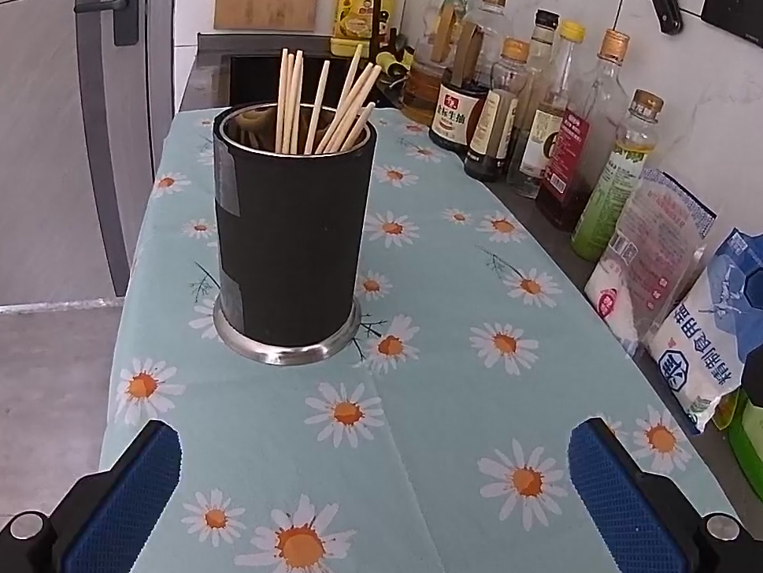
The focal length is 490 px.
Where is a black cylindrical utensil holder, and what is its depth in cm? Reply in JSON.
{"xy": [290, 215], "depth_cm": 28.7}
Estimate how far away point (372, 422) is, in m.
0.33
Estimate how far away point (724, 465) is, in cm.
32.5
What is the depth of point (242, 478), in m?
0.28
